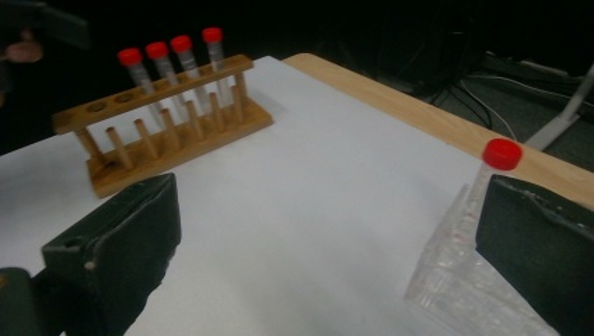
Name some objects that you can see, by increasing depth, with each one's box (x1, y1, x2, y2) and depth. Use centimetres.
- test tube with red cap: [455, 137, 523, 245]; 18.8 cm
- clear plastic container: [405, 139, 559, 336]; 21.5 cm
- test tube with red cap: [118, 48, 164, 127]; 33.3 cm
- test tube with red cap: [146, 41, 189, 120]; 34.4 cm
- test tube with red cap: [170, 35, 210, 113]; 35.4 cm
- test tube with red cap: [202, 27, 231, 106]; 37.1 cm
- wooden test tube rack: [53, 55, 273, 197]; 37.6 cm

